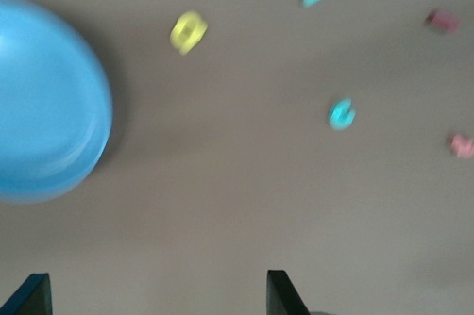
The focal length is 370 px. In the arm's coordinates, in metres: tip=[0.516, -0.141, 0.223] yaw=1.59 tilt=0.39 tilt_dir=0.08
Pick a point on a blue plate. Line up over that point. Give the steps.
Blue plate: at (2, 100)
Spot straight below the gripper: (166, 99)
Gap right in the picture ≈ -0.161 m
Gap up in the picture ≈ 0.006 m
Picture right, in the arm's axes = (cos(yaw), sin(yaw)) = (cos(1.59), sin(1.59)) = (-0.019, 1.000)
Picture up, in the arm's axes = (-sin(yaw), cos(yaw)) = (-1.000, -0.019)
Move = gap right × picture right + gap up × picture up = -0.161 × (-0.019, 1.000) + 0.006 × (-1.000, -0.019) = (-0.003, -0.161) m
New position = tip + move = (0.516, -0.141) + (-0.003, -0.161) = (0.513, -0.302) m
Length of the move = √((-0.003)² + (-0.161)²) = 0.161 m
Lined up before the move (within 0.02 m)? 0.161 ≥ 0.02, so no
